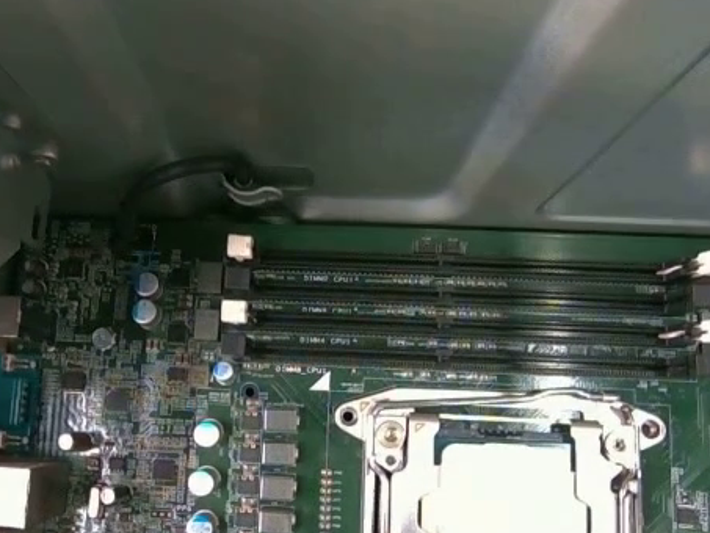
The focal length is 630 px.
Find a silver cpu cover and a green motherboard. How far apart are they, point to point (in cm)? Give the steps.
Silver cpu cover: at (500, 496), depth ≈ 18.6 cm
Green motherboard: at (264, 333), depth ≈ 20.3 cm
Gap across the image ≈ 8.6 cm
Depth gap = 20.3 - 18.6 = 1.7 cm
Distance = √(gap across the image² + depth gap²) = √(8.6² + 1.7²) = 8.8 cm
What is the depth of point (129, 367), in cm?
20.6
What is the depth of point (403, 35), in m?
0.115
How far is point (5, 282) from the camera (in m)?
0.204
